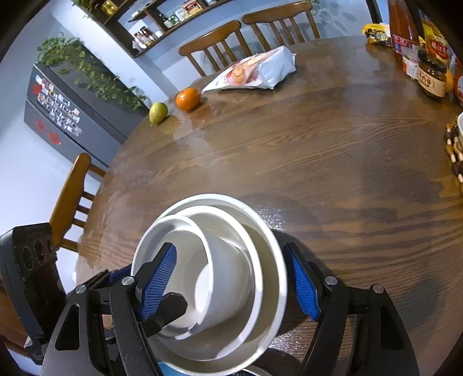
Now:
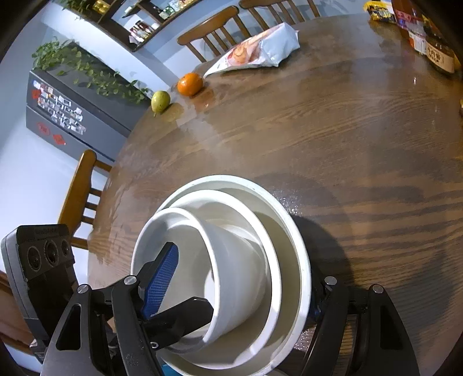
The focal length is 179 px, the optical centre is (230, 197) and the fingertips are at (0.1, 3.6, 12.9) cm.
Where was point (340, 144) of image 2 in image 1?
[323, 168]
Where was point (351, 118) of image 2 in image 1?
[335, 145]
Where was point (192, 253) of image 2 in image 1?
[188, 255]
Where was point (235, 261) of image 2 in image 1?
[226, 265]
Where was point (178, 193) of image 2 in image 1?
[177, 205]
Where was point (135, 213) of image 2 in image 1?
[128, 220]
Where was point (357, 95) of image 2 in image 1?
[344, 122]
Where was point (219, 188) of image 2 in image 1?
[213, 205]
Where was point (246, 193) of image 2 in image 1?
[236, 211]
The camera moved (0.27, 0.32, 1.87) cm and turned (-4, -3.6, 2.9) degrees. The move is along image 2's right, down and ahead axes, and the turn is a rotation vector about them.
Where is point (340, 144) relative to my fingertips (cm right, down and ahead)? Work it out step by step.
In image 1: (323, 168)
Lens distortion: too large to triangulate
Depth by eye ~ 13.1 cm
Right of the camera ~ 9.7 cm
Down from the camera ~ -4.7 cm
From the fingertips = (right, down, depth) - fingertips = (9.7, -4.7, 13.1) - (0.1, 3.6, 12.9) = (9.6, -8.3, 0.2) cm
Between the fingers? no
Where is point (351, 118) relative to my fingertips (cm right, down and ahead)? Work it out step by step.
In image 1: (335, 145)
Lens distortion: too large to triangulate
Depth by eye ~ 13.1 cm
Right of the camera ~ 11.7 cm
Down from the camera ~ -7.6 cm
From the fingertips = (right, down, depth) - fingertips = (11.7, -7.6, 13.1) - (0.1, 3.6, 12.9) = (11.6, -11.2, 0.2) cm
Between the fingers? no
